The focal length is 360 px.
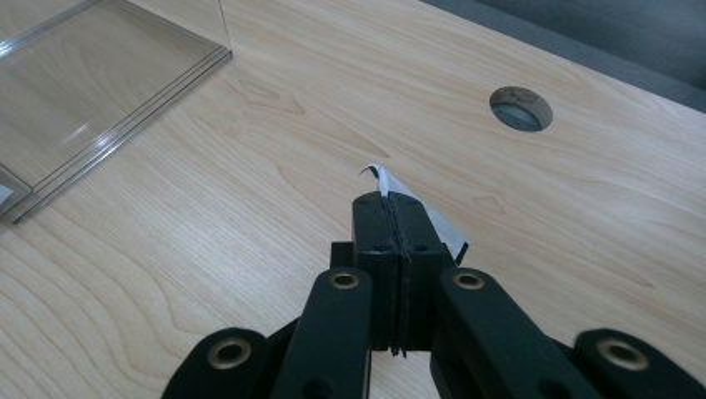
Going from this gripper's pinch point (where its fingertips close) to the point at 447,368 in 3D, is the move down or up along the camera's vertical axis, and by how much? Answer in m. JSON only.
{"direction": "down", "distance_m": 0.026}

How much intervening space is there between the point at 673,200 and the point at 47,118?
436 millimetres

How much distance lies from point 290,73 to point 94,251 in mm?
183

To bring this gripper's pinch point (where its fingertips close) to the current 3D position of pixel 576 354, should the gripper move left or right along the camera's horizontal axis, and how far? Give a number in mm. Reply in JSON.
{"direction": "right", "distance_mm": 27}

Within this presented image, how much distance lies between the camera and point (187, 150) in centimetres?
24.4

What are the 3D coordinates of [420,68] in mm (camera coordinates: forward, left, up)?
(301, -57, 108)

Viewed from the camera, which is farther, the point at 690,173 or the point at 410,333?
the point at 690,173

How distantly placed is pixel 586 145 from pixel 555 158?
0.031m

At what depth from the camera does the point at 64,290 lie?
19.2 cm

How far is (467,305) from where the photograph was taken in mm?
63

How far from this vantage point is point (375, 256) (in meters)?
0.080

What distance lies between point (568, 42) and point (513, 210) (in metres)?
1.457

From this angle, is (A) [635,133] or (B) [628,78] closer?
(A) [635,133]

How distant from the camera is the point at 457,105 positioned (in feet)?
0.921

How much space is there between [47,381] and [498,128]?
305 millimetres

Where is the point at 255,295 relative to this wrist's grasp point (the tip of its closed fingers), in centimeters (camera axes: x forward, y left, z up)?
(8.4, 6.1, -4.6)

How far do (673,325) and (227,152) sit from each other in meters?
0.286

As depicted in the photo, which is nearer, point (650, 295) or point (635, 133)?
point (650, 295)

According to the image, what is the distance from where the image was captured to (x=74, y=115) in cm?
25.4

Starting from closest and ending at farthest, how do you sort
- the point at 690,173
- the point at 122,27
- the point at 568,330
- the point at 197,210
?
1. the point at 568,330
2. the point at 197,210
3. the point at 690,173
4. the point at 122,27

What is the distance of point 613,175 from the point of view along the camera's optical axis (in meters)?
0.252

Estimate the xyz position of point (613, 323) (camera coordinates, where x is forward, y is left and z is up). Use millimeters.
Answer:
(199, -145, -69)

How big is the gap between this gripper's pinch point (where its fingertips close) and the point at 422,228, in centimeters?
2.4

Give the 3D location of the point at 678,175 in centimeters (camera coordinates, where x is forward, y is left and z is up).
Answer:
(25.5, -23.2, 1.7)

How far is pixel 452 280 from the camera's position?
0.233 feet

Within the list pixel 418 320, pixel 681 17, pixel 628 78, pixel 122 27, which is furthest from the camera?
pixel 681 17

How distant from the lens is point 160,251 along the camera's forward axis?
0.206 meters
